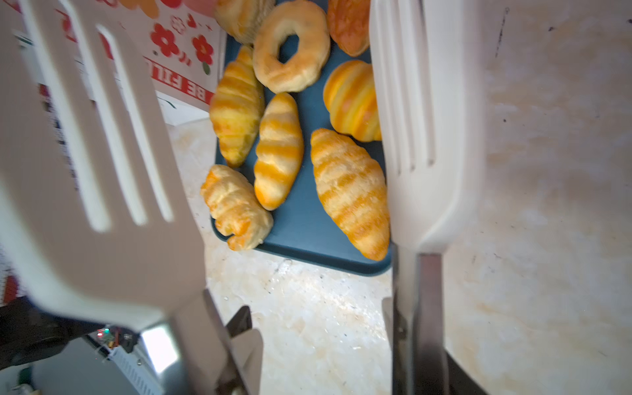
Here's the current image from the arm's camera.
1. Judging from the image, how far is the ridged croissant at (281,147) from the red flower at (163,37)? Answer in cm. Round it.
21 centimetres.
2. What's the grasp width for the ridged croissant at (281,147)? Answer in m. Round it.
0.06 metres.
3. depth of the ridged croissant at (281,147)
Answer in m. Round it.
0.25 metres.
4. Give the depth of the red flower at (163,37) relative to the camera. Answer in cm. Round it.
28 centimetres.
